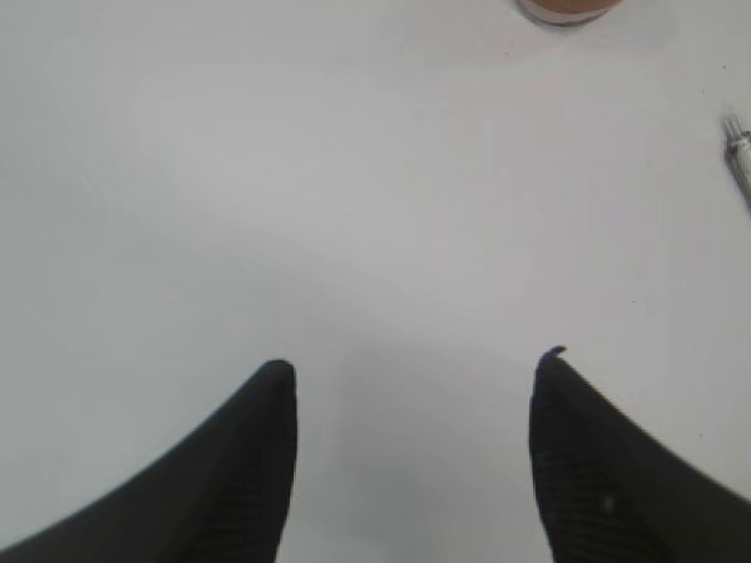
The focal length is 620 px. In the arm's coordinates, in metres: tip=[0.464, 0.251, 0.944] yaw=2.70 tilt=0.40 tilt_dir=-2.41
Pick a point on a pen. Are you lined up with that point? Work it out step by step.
Pen: pixel (744, 156)
Going straight down, the gripper lands at: (348, 306)
Error right in the picture ≈ 0.201 m
Error up in the picture ≈ 0.076 m
Picture right, in the arm's axes = (cos(yaw), sin(yaw)) = (cos(2.70), sin(2.70)) = (-0.904, 0.427)
Picture up, in the arm's axes = (-sin(yaw), cos(yaw)) = (-0.427, -0.904)
Move = error right × picture right + error up × picture up = 0.201 × (-0.904, 0.427) + 0.076 × (-0.427, -0.904) = (-0.214, 0.017) m
New position = tip + move = (0.464, 0.251) + (-0.214, 0.017) = (0.250, 0.268) m
Length of the move = √((-0.214)² + 0.017²) = 0.215 m
Lined up (within 0.02 m)? 0.215 ≥ 0.02, so no
